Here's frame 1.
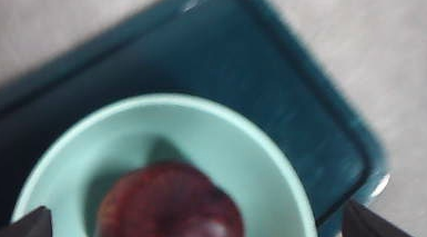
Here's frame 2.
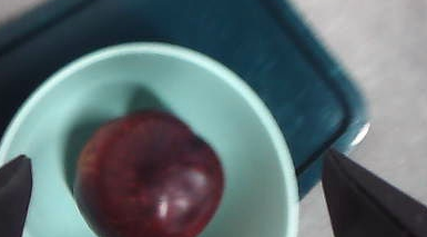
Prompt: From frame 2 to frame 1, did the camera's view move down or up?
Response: up

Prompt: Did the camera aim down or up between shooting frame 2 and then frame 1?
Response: up

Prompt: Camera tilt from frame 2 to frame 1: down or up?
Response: up

